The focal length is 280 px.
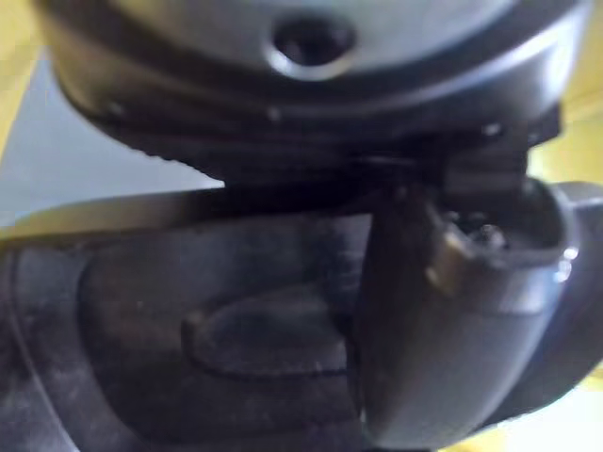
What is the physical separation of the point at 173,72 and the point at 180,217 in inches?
1.24

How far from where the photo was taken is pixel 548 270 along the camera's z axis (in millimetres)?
37

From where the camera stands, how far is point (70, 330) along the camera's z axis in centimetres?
6.5

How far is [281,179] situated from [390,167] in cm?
2.3

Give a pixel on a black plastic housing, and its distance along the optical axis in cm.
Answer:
(189, 330), 7.0 cm

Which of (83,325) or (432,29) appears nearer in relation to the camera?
(432,29)

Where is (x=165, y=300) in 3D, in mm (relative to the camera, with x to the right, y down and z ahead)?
(-35, 14, 66)

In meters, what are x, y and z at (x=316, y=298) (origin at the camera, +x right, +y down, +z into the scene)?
(0.001, 0.014, 0.071)

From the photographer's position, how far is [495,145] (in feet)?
0.14

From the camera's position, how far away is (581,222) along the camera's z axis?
83 mm

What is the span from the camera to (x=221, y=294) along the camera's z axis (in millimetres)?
68

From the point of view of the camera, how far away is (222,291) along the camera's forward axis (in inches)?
2.65

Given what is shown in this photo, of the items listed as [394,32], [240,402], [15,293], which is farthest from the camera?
[240,402]

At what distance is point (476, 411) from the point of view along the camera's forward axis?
0.179 feet

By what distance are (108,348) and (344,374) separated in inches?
2.40

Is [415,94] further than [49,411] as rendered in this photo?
No

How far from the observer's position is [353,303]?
7.2cm
